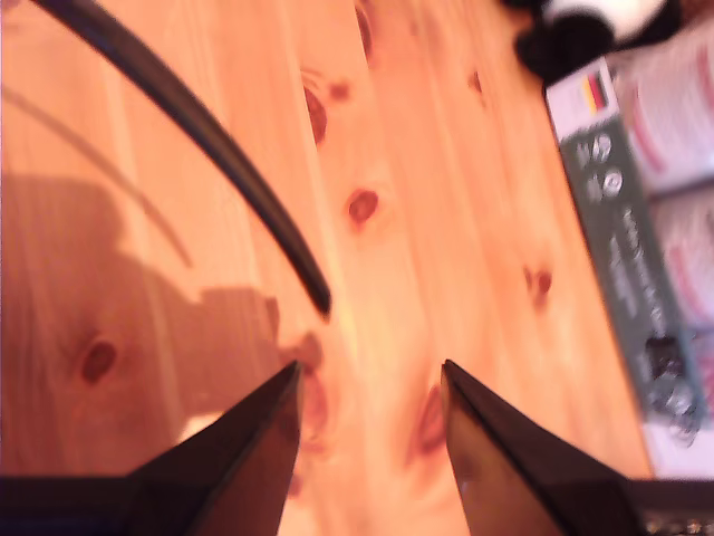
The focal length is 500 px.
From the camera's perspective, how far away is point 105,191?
22.0 centimetres

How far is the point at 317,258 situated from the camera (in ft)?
0.877

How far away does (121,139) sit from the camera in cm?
22.7

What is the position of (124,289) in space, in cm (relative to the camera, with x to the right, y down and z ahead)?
(-10.3, 0.8, 21.7)

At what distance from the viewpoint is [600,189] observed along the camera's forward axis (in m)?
0.367

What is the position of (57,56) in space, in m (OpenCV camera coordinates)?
(-0.132, -0.092, 0.218)

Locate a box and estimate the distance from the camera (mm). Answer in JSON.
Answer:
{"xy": [625, 269], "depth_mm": 364}

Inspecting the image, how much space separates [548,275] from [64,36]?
1.034 feet

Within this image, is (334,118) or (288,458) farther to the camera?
(334,118)

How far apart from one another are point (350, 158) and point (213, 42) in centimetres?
9.1

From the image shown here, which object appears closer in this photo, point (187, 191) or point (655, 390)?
point (187, 191)

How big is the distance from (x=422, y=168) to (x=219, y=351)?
0.546ft

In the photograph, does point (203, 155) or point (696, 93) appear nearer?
point (203, 155)

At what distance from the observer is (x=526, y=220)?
358 millimetres

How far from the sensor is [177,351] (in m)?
0.224

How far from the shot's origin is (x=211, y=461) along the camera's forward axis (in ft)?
0.271

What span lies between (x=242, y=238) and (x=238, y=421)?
0.162 m

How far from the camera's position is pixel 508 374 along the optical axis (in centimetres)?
32.4

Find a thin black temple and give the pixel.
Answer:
(213, 146)
